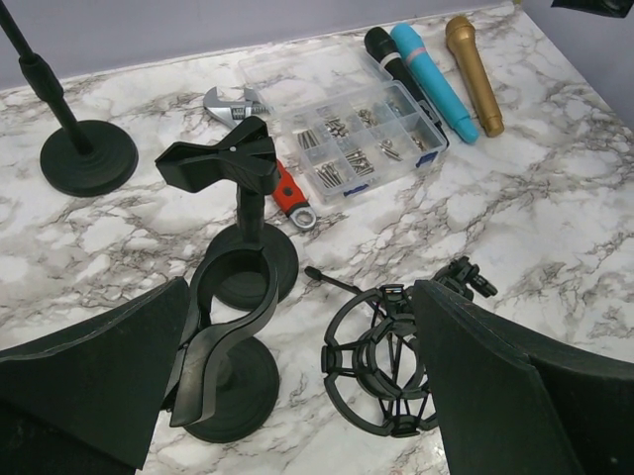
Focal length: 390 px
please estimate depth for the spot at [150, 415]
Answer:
Estimated at 113 mm.
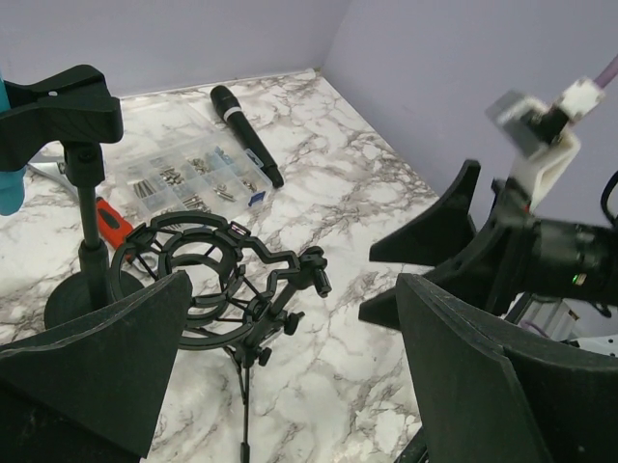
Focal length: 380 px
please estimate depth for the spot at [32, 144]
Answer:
Estimated at 204 mm.
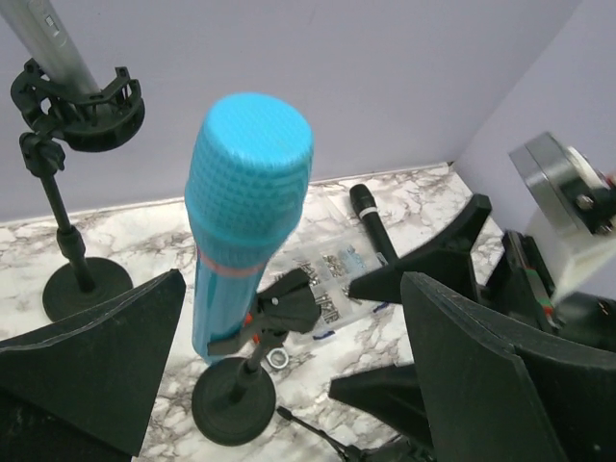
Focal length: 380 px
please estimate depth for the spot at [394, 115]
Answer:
Estimated at 732 mm.
